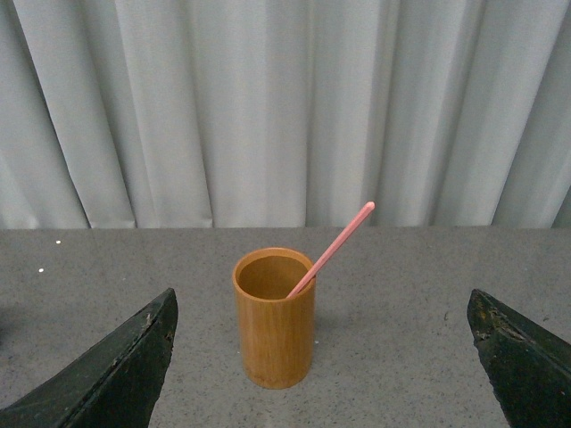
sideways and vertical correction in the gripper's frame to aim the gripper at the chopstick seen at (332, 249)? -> 0.032 m right; 0.111 m down
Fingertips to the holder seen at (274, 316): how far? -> about 0.231 m
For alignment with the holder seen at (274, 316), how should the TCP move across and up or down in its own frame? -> 0.019 m left; 0.168 m down
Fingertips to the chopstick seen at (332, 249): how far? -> about 0.215 m
